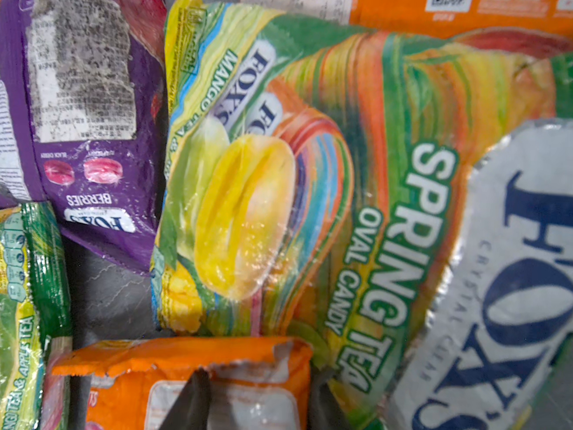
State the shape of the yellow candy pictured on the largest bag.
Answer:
Oval
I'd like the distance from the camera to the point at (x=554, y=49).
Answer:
0.091 m
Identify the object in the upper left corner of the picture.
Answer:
A purple bag of Fox's berries candy
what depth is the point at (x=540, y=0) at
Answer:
0.091 m
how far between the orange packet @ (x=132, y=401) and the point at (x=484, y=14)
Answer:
0.160 m
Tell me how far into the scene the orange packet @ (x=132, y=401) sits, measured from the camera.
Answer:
0.098 m
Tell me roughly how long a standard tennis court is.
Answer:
A standard tennis court is about 23.8 metres (78 feet) long.
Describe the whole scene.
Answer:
Several colourful candy packets lie close together on a grey surface. A large green, yellow and orange bag of Fox's Spring Tea candy takes up most of the view, with a purple bag, a smaller green one and some orange packaging around it. Dark gripper tips show at the bottom edge.
